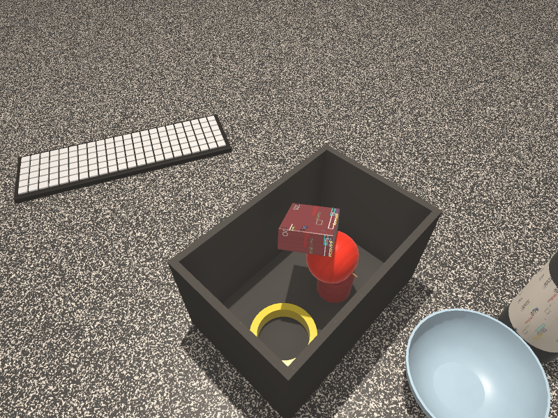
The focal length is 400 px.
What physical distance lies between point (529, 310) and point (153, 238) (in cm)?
59.3

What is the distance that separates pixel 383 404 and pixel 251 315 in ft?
0.728

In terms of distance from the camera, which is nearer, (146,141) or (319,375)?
(319,375)

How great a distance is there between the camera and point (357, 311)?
18.11 inches

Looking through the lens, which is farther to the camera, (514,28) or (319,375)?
(514,28)

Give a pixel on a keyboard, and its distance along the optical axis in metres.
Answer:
[118, 157], 0.832 metres

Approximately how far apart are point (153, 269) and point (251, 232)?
0.693 feet

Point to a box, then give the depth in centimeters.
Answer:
(309, 229), 49.6 centimeters

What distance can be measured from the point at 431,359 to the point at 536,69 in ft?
2.997

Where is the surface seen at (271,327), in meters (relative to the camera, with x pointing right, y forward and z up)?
(-0.011, 0.599, -0.179)

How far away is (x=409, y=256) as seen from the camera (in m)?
0.524

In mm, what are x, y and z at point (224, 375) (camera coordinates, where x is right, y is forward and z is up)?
(-77, 556, -234)

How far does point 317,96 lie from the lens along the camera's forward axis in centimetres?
99.9

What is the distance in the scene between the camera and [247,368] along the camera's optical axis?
0.497m

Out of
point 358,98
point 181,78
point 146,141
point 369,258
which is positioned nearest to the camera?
point 369,258

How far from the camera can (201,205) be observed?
76.4 centimetres

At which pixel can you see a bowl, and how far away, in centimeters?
(474, 368), 55.3 centimeters

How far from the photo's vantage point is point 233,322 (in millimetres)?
428

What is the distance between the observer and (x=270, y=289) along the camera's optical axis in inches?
25.24

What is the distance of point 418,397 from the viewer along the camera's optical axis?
0.471m
